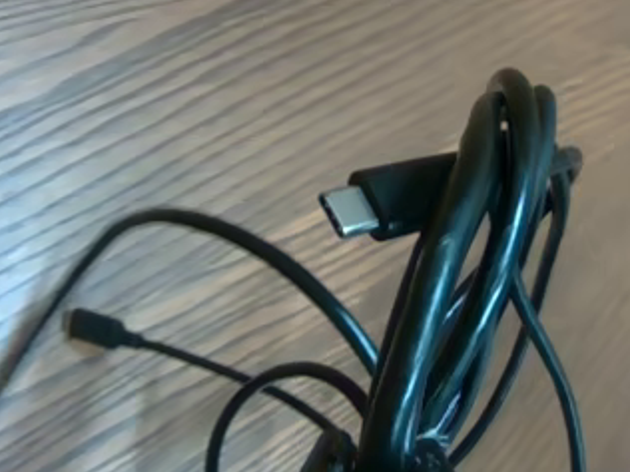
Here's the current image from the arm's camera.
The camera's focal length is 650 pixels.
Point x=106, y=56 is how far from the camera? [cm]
30.5cm.

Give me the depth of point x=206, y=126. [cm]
32.4cm.

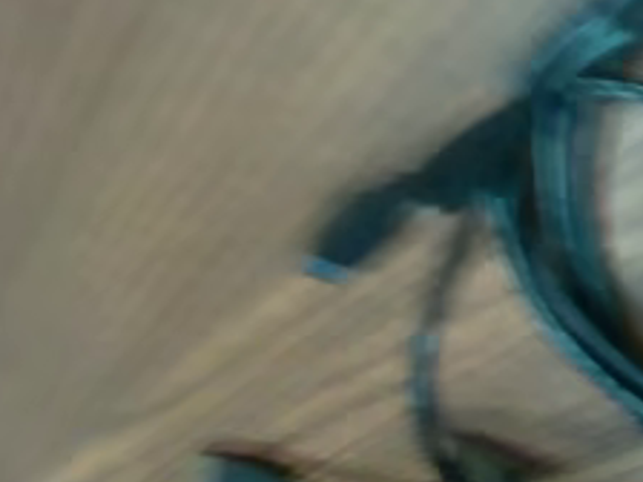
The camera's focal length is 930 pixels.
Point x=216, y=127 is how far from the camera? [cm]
28.1cm.

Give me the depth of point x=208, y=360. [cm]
30.2cm.

